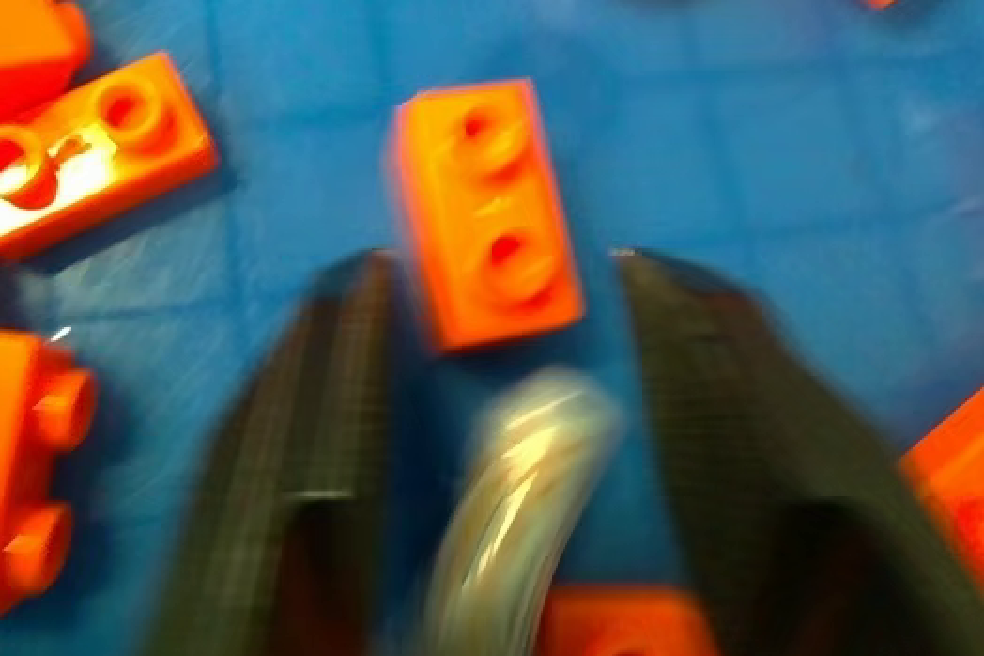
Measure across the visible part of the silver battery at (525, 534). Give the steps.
True size ≈ 1.3 cm
Opposite edges: (455, 509), (564, 549)
Size in the image = √((564 − 455)² + (549 − 509)²) = 116 px
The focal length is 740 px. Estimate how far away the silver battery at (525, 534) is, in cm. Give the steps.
Distance from the camera = focal length × true size / size in the image = 740 × 1.3 / 116 = 8.3 cm
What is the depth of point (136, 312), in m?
0.10
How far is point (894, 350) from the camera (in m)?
0.11
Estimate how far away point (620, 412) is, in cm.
10.4
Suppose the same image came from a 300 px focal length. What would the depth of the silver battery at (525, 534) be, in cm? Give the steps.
Distance from the camera = focal length × true size / size in the image = 300 × 1.3 / 116 = 3.4 cm
